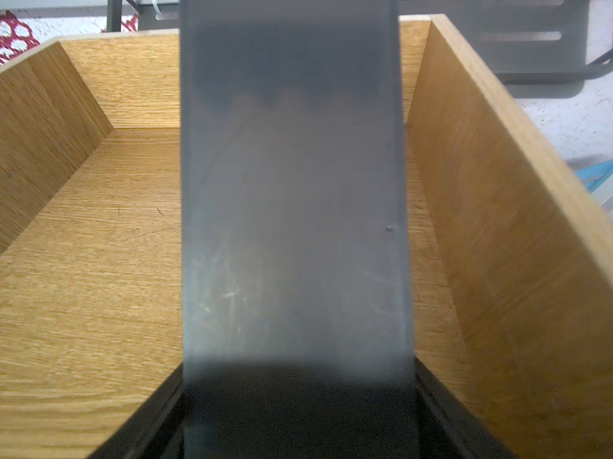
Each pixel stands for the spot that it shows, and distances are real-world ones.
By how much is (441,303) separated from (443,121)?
0.10 meters

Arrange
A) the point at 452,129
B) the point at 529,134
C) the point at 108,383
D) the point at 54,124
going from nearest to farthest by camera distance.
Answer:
the point at 529,134 < the point at 108,383 < the point at 452,129 < the point at 54,124

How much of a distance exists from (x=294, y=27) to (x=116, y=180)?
21.0 centimetres

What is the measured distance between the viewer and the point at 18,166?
0.591 ft

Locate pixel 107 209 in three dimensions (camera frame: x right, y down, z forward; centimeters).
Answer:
(-15.4, -1.5, 19.5)

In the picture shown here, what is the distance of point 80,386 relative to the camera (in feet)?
0.41

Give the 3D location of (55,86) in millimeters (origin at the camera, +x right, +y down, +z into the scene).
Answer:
(-206, -109, 204)

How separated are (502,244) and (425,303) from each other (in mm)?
51

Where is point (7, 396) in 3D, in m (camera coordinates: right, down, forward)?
(-0.147, 0.076, 0.123)

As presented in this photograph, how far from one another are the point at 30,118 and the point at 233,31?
0.22 m

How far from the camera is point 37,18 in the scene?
347 mm

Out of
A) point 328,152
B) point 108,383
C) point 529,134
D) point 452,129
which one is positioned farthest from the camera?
point 452,129

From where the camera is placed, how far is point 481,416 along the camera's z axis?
114mm

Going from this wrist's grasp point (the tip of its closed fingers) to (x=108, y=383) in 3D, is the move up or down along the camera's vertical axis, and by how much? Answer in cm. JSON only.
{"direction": "down", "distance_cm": 2.1}

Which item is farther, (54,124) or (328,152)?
(54,124)

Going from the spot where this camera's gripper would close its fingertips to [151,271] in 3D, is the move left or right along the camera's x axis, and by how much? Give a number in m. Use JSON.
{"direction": "left", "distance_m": 0.097}

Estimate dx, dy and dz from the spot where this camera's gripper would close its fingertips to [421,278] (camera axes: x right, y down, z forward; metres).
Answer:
(0.068, -0.023, 0.056)

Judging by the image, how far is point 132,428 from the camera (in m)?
0.06

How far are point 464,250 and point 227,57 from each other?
0.438 ft

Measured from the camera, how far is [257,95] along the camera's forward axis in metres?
0.07

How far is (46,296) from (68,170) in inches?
4.55

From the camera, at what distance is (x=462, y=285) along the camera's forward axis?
135mm

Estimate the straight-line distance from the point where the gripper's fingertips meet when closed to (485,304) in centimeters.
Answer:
8.5

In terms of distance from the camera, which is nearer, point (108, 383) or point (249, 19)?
point (249, 19)

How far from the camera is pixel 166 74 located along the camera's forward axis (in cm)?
22.1

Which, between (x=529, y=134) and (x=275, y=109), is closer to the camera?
(x=275, y=109)

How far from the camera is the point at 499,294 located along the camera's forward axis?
0.11m
